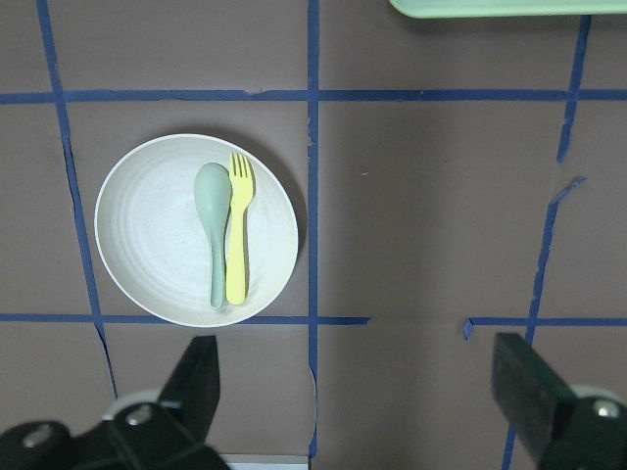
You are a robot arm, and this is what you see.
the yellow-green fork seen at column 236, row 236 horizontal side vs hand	Left
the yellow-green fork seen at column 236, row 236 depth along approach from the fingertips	295 millimetres
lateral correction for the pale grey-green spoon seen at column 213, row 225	Left
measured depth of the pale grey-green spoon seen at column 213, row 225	448 millimetres
